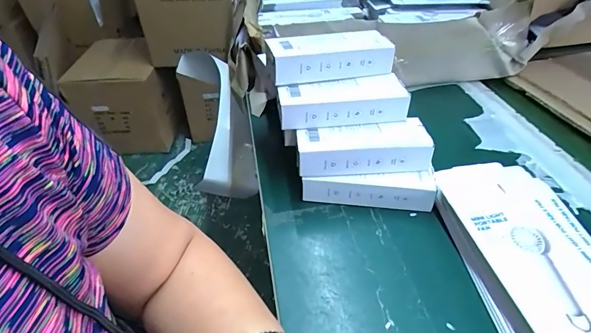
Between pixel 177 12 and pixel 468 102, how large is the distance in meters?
1.214

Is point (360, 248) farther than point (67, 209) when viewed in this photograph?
Yes

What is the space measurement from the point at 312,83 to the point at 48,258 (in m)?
0.364

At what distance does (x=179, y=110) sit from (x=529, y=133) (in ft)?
4.984

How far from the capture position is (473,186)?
1.398 ft

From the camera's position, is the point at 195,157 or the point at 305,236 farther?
the point at 195,157

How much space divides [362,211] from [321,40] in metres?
0.239

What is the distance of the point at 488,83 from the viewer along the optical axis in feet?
2.256

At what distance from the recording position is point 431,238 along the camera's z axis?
41.1cm

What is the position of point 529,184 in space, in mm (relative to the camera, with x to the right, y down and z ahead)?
(274, 21, 422)

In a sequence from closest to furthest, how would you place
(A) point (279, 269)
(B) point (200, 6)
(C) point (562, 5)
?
(A) point (279, 269), (C) point (562, 5), (B) point (200, 6)

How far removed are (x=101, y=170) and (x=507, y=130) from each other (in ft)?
1.935

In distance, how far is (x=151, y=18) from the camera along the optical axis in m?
1.432

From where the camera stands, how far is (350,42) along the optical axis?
49.4 centimetres

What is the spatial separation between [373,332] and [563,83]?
24.93 inches

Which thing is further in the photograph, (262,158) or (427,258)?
(262,158)

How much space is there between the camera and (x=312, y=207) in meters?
0.460

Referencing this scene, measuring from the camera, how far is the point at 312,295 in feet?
1.202

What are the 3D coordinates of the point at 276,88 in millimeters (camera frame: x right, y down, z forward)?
(-25, -101, 461)

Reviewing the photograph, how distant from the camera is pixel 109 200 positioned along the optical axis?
0.733 ft

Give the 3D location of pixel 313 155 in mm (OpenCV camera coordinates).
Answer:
(21, -13, 418)

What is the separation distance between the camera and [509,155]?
1.747 feet

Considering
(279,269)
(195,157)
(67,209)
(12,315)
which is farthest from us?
(195,157)
